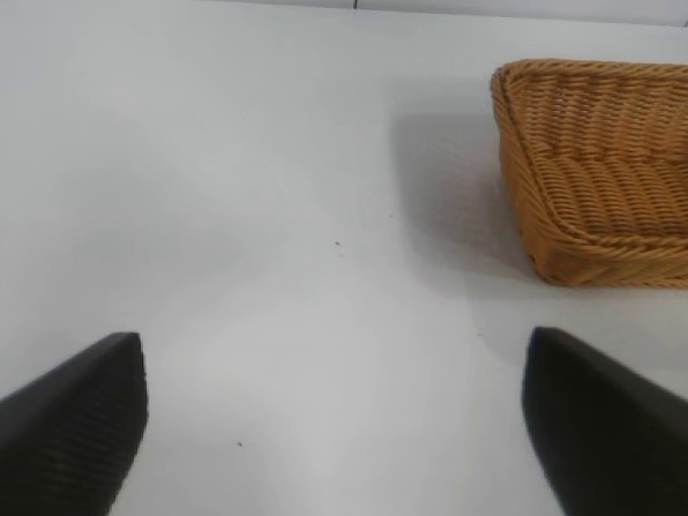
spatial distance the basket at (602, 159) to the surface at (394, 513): 35 centimetres
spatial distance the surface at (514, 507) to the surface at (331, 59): 44 centimetres
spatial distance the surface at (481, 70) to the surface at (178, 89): 30 centimetres
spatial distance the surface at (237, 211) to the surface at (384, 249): 12 centimetres
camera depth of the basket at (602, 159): 52 centimetres
